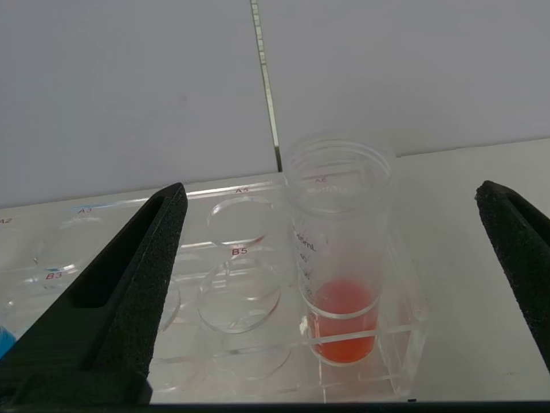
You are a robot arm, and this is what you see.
> Which is nearer to the camera, would you say: point (542, 382) or point (157, 142)?
Point (542, 382)
> Which is nearer to the camera, would you say: point (244, 310) or point (7, 230)?
Point (244, 310)
> Which is nearer to the camera, would you say: point (353, 210) or point (226, 182)?
Point (353, 210)
> Need depth of point (237, 221) from the camera.
0.259 m
> How long would a straight line from point (237, 221) to point (226, 182) be?
0.048 m
> How far is it from point (542, 382) over to point (244, 310)?
0.155 m
> How distant is point (353, 210) from point (7, 230)?
0.269 m
